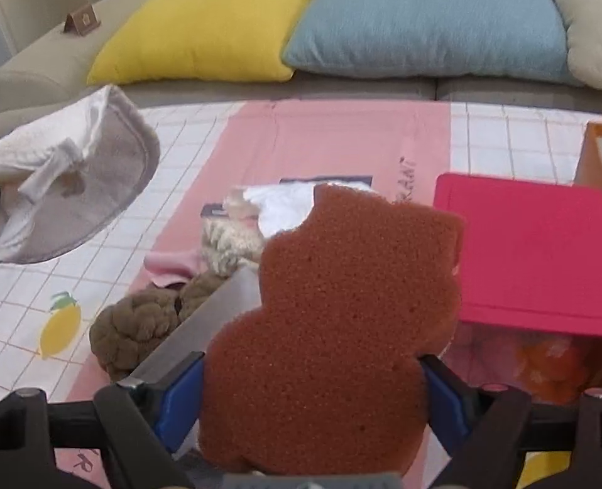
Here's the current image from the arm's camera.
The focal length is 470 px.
farther from camera (the spot at x=131, y=83 vs the spot at x=103, y=402) = spot at x=131, y=83
nearer of the spot at x=54, y=74 and the spot at x=182, y=121 = spot at x=182, y=121
camera-to-spot at x=545, y=81 distance (cm) = 59
